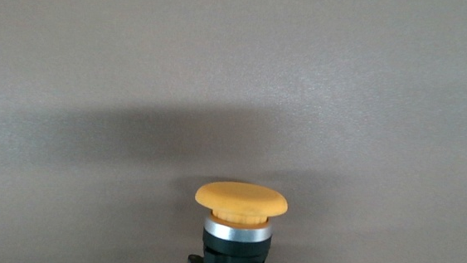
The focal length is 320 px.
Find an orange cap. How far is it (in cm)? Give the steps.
Position in the image: (240, 202)
Opposite edges: (194, 197), (287, 209)
Apparent size = sqrt((287 - 194)**2 + (209 - 197)**2) = 94 px
Real size ~ 4.1 cm
Distance = focal length * real size / apparent size = 320 * 4.1 / 94 = 14.0 cm
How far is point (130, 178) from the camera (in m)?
0.160
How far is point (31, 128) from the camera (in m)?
0.155
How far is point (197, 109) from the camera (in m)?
0.157
